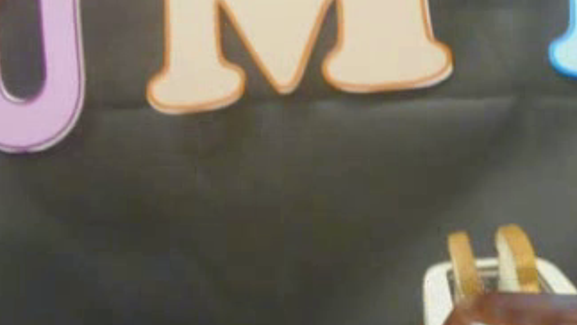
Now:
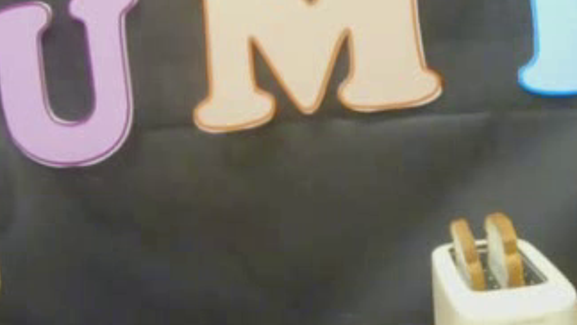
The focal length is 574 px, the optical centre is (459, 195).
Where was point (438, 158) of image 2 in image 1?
[448, 153]
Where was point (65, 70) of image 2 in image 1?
[18, 40]
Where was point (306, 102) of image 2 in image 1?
[283, 78]
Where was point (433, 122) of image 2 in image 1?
[443, 108]
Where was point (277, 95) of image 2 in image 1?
[248, 68]
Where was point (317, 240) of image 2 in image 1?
[292, 248]
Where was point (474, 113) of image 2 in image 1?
[494, 98]
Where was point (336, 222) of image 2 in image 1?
[317, 227]
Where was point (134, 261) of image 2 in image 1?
[86, 264]
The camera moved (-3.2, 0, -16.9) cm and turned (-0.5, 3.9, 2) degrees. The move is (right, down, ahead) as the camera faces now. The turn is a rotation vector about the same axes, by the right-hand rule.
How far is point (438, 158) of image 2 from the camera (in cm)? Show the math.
In image 1: (448, 153)
Lens distortion: too large to triangulate
Estimated depth ≈ 82.6 cm
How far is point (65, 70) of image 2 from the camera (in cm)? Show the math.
In image 1: (18, 40)
Lens distortion: too large to triangulate
Estimated depth ≈ 68.1 cm
